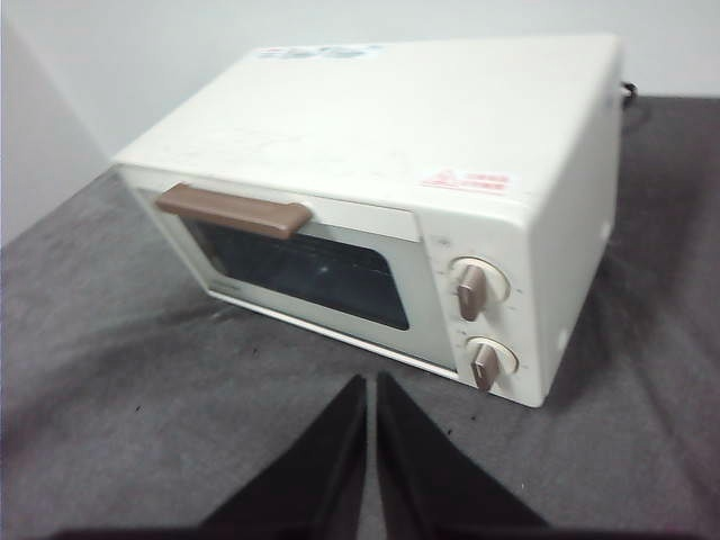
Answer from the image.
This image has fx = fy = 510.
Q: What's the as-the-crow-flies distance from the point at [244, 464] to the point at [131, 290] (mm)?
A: 317
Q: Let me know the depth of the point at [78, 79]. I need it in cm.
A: 125.6
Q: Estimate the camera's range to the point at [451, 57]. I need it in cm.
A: 39.7
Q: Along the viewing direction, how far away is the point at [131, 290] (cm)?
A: 63.6
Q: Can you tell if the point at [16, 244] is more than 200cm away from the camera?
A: No
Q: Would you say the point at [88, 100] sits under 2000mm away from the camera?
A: Yes
